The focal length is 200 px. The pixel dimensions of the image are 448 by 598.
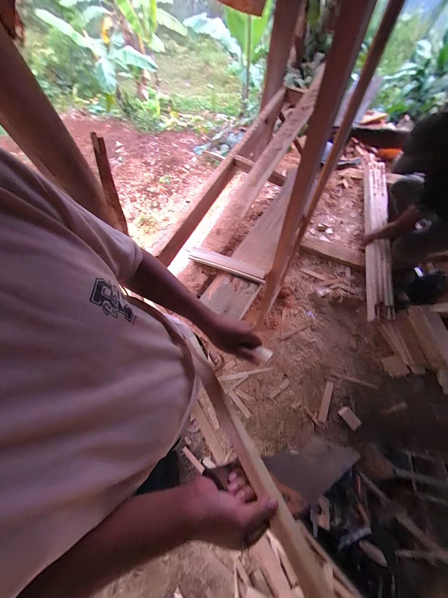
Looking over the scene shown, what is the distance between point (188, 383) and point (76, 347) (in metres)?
0.255

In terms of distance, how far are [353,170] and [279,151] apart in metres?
1.067

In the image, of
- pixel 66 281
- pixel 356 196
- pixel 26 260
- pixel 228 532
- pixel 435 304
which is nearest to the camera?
pixel 26 260

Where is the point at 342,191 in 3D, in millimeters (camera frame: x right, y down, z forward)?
(978, -885, 1656)

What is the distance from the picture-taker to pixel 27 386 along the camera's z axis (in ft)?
0.540

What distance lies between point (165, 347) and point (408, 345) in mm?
1446

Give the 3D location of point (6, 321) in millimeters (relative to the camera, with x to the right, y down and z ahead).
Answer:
(-174, 18, 161)

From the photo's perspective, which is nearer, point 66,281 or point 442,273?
point 66,281

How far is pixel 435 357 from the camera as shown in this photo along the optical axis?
107.8cm

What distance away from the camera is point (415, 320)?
1184 mm

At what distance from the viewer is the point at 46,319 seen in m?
0.181

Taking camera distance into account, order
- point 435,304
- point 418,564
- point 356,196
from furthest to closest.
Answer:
point 356,196 > point 435,304 > point 418,564

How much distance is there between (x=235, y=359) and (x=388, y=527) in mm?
907

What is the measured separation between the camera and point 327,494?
805mm

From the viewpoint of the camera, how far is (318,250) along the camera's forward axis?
1.413 metres

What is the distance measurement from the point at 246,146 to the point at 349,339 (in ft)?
4.261

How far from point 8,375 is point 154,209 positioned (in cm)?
272.2

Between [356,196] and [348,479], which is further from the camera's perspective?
[356,196]

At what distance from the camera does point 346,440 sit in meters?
1.052

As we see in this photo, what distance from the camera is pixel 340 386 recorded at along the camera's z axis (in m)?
1.186

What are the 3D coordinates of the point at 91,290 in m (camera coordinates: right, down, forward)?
(-0.149, -0.010, 0.224)

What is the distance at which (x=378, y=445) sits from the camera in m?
1.010

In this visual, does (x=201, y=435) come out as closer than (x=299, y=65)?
Yes
